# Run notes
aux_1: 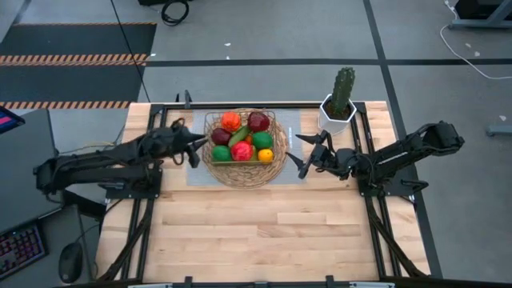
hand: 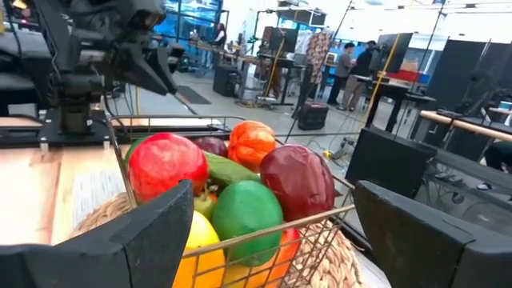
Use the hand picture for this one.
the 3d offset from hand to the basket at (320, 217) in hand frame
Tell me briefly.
1.8 inches to the right, 3.2 inches down and 3.6 inches forward in the hand's frame.

